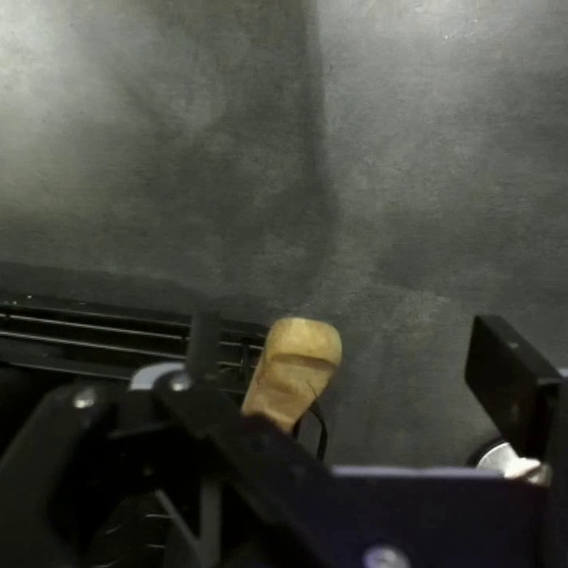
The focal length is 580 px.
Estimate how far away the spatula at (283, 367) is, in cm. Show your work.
Actual size ≈ 2.8 cm
Edge pixels: (259, 356), (327, 387)
Size in the image = sqrt((327 - 259)^2 + (387 - 356)^2) = 75 px
Distance = focal length * actual size / size in the image = 580 * 2.8 / 75 = 21.7 cm
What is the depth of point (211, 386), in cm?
12.1
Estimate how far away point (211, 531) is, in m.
0.104
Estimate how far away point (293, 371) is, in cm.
20.5
